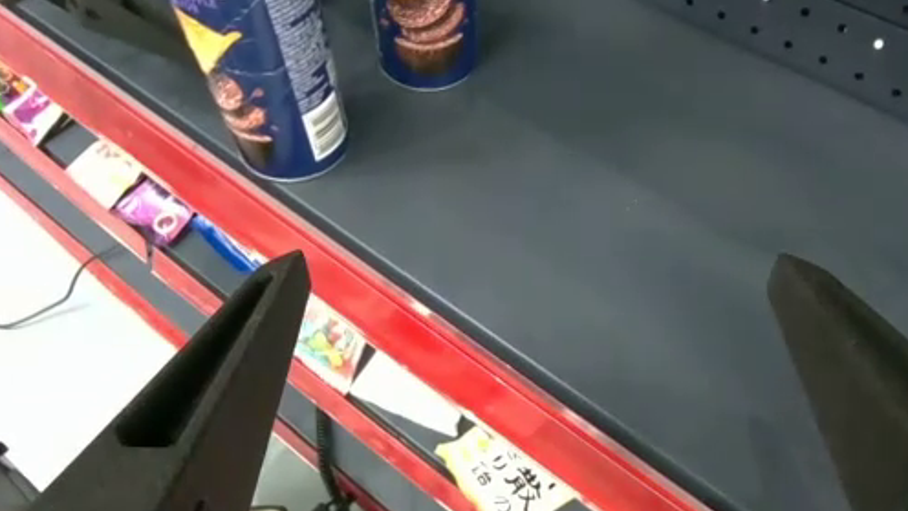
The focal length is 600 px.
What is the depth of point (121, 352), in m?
1.256
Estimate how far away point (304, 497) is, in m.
1.122
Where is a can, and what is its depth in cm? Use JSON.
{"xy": [246, 6], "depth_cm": 24.1}
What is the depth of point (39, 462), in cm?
117.7
